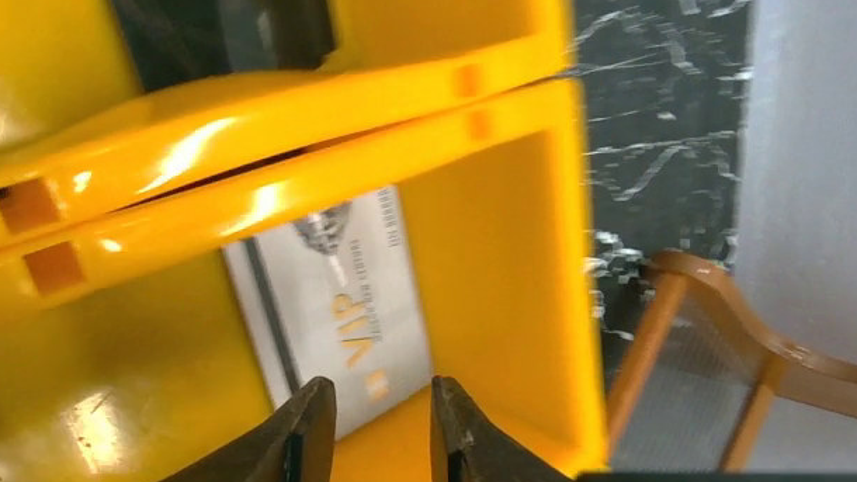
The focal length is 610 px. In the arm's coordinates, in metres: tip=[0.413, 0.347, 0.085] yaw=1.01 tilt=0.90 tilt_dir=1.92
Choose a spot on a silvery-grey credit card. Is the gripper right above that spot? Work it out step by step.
Silvery-grey credit card: at (340, 304)
Where the gripper would land: (271, 343)
Offset right in the picture: about 0.026 m
Offset up in the picture: about 0.010 m
Picture right, in the arm's axes = (cos(yaw), sin(yaw)) = (cos(1.01), sin(1.01)) = (0.532, 0.847)
Picture up, in the arm's axes = (-sin(yaw), cos(yaw)) = (-0.847, 0.532)
Move = offset right * picture right + offset up * picture up = 0.026 * (0.532, 0.847) + 0.010 * (-0.847, 0.532) = (0.005, 0.027) m
Target = tip + move = (0.413, 0.347) + (0.005, 0.027) = (0.418, 0.374) m
Distance to move = sqrt(0.005^2 + 0.027^2) = 0.027 m
Lined up (within 0.02 m)? 0.027 >= 0.02, so no
